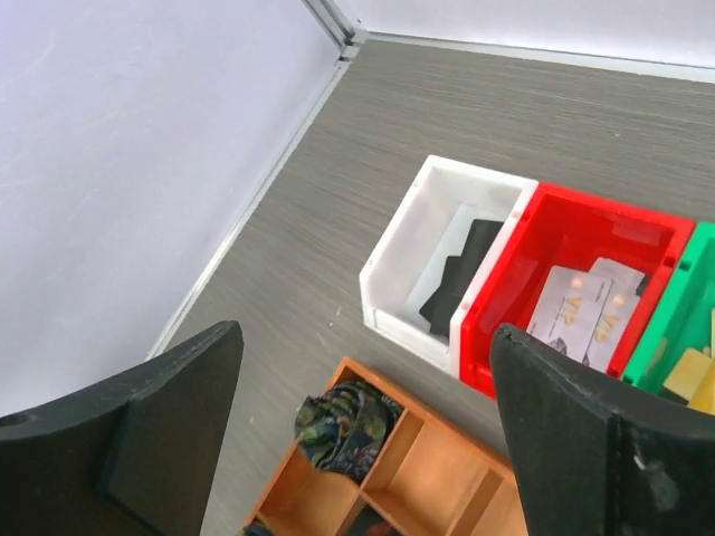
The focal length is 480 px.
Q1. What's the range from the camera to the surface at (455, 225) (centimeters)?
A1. around 51.9 cm

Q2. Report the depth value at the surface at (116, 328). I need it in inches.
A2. around 29.6 in

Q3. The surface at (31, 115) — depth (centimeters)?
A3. around 57.7 cm

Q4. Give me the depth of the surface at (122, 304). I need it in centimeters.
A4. around 74.2 cm

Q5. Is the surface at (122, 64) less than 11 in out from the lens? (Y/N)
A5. N

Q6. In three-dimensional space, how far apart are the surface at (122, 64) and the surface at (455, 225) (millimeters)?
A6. around 464 mm

